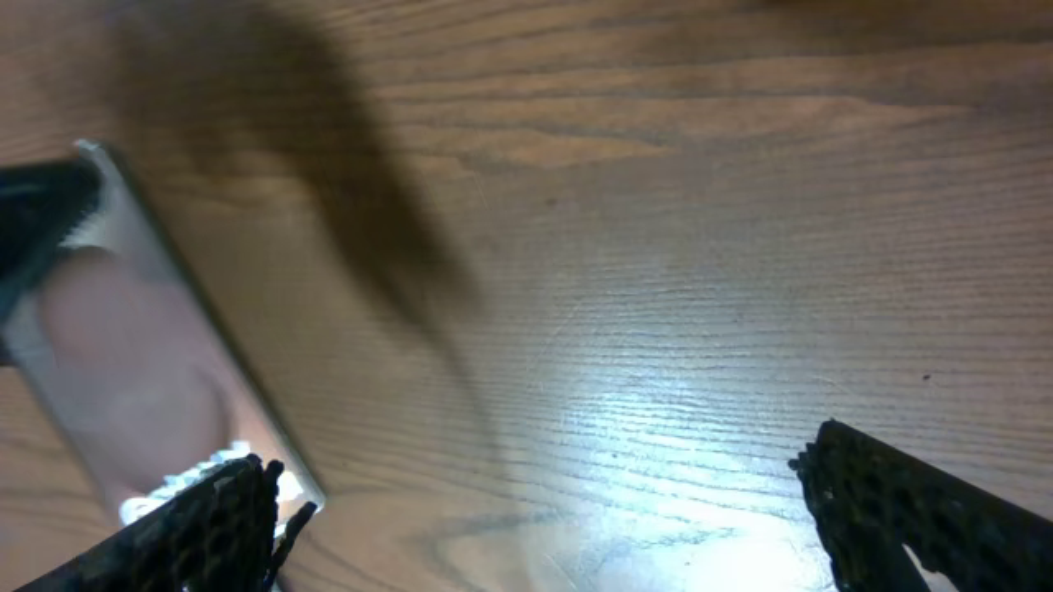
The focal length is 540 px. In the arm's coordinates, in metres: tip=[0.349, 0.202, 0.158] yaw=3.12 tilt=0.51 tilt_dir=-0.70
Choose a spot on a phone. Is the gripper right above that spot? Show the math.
Phone: pixel (74, 285)
Where the gripper would land: (666, 330)
Offset right in the picture ≈ -0.205 m
Offset up in the picture ≈ 0.024 m
Picture right, in the arm's axes = (cos(yaw), sin(yaw)) = (cos(3.12), sin(3.12)) = (-1.000, 0.022)
Picture up, in the arm's axes = (-sin(yaw), cos(yaw)) = (-0.022, -1.000)
Move = offset right × picture right + offset up × picture up = -0.205 × (-1.000, 0.022) + 0.024 × (-0.022, -1.000) = (0.204, -0.029) m
Goal = tip + move = (0.349, 0.202) + (0.204, -0.029) = (0.553, 0.173) m
Distance to move = √(0.204² + (-0.029)²) = 0.206 m
Lined up (within 0.02 m)? 0.206 ≥ 0.02, so no
